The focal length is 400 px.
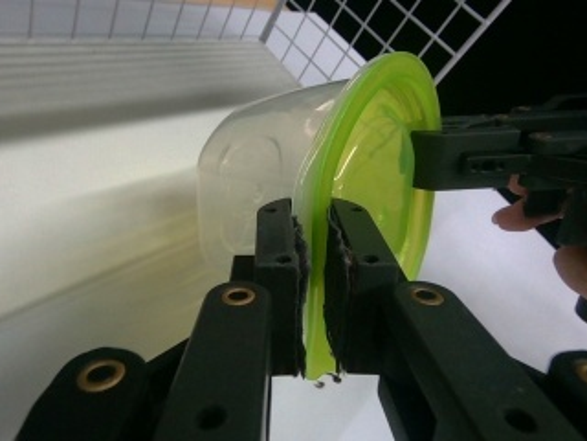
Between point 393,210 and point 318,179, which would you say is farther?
point 393,210

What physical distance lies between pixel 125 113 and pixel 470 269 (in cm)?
29.8

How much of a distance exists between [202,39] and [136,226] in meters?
0.202

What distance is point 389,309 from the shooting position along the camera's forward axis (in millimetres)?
73

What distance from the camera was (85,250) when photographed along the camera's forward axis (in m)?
0.168

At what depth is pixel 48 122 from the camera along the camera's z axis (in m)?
0.197

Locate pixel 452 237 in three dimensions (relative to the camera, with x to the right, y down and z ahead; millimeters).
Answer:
(142, 16, 365)

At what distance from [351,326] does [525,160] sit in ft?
0.406

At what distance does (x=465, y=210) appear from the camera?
0.411 m

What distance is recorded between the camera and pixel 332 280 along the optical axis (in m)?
0.092

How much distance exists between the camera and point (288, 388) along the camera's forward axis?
0.642 feet

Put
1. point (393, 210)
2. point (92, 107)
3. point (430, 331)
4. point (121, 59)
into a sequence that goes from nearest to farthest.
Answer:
point (430, 331)
point (393, 210)
point (92, 107)
point (121, 59)

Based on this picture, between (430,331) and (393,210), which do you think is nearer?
(430,331)

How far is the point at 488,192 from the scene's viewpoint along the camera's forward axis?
1.546ft

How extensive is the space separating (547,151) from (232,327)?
0.150 m

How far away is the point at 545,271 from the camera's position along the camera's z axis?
0.422 m

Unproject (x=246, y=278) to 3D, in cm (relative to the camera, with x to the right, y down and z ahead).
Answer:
(-1.0, 1.2, 8.5)

